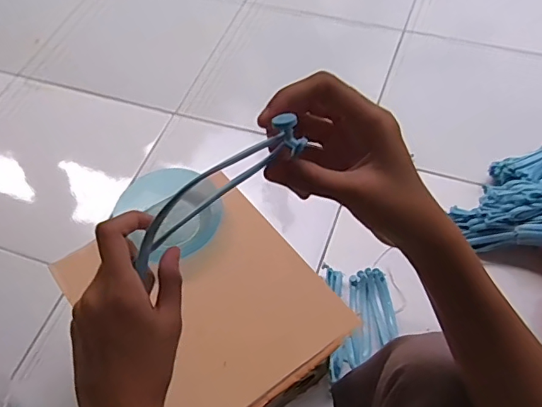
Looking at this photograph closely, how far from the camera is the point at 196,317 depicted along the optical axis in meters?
0.525

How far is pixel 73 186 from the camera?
1083mm

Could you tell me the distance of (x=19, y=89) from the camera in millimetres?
1104

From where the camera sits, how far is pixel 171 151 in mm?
1007

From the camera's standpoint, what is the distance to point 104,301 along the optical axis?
282 millimetres

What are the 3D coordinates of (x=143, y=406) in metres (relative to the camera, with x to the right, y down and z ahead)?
(-0.075, 0.120, 0.277)

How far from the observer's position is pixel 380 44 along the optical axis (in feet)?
3.878

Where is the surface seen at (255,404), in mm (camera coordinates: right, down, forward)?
(-16, 203, 470)

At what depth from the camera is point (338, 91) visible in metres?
0.267

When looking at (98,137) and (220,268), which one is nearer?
(220,268)

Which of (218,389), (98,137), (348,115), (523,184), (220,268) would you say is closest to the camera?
(348,115)

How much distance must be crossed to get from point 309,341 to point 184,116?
0.653m

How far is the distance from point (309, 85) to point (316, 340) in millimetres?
316

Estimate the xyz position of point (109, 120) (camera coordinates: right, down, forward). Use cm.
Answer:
(-35.2, -17.4, 109.1)

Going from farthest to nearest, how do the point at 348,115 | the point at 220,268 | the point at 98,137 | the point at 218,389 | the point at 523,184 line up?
the point at 98,137 > the point at 523,184 > the point at 220,268 > the point at 218,389 > the point at 348,115

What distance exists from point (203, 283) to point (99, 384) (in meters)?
0.266

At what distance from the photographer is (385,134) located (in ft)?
0.891

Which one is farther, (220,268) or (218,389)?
(220,268)

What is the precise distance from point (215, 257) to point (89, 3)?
0.929 meters

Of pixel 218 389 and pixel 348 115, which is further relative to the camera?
pixel 218 389

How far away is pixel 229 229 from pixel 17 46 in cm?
90.8

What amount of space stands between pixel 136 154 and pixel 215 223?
579 millimetres

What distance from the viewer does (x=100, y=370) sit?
0.919ft
